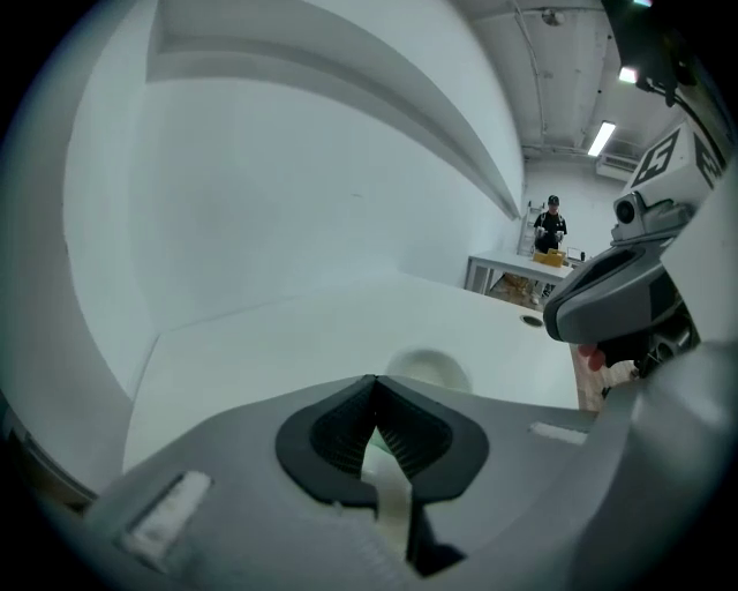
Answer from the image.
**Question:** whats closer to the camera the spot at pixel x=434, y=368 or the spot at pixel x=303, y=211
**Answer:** The spot at pixel x=434, y=368 is in front.

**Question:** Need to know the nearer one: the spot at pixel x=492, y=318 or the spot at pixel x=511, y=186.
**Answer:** That would be the spot at pixel x=492, y=318.

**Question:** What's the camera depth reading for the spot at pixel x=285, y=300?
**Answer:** Looks like 43.2 centimetres.

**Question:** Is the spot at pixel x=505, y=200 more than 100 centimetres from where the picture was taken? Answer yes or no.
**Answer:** yes

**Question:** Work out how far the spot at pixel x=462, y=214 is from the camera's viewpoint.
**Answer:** Close to 105.5 centimetres.

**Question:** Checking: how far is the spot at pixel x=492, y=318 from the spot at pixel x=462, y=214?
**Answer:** I'd say 97.5 centimetres.

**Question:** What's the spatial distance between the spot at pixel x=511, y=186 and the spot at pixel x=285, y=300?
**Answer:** 247.6 centimetres or so.

